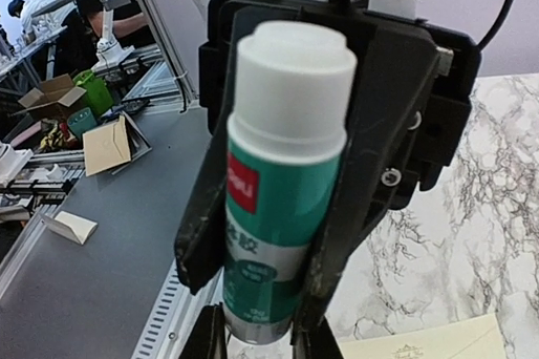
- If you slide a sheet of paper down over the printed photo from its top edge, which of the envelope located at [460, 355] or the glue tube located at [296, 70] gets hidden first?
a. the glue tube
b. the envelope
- a
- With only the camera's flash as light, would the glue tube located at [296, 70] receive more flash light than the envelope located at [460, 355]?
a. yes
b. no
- a
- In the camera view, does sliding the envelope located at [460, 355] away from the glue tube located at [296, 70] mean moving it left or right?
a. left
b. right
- b
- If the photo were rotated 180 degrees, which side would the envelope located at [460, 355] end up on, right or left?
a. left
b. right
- a
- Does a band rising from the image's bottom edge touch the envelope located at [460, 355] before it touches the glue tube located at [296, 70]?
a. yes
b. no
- a
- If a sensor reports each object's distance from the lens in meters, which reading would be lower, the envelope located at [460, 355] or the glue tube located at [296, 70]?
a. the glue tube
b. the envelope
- a
